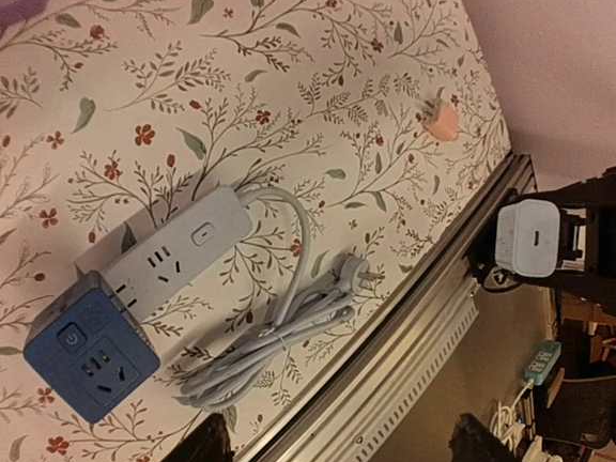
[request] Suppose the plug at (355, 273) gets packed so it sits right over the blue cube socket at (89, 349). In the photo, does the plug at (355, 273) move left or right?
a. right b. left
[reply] b. left
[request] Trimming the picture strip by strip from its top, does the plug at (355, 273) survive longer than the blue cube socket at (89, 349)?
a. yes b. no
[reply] b. no
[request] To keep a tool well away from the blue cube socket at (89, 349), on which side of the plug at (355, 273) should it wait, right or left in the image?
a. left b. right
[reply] b. right
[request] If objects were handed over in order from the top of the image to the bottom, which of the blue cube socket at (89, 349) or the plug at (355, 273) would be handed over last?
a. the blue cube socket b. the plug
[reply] a. the blue cube socket
